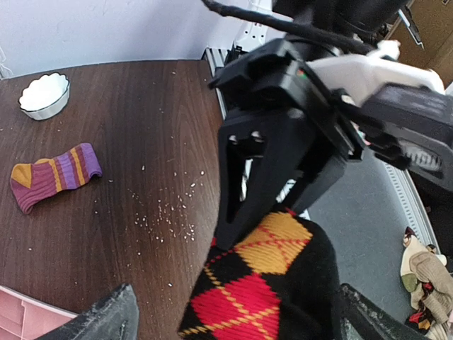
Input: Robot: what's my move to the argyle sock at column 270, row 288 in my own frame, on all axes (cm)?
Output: You'd move 1.4 cm right, 0.9 cm up and 0.0 cm back.
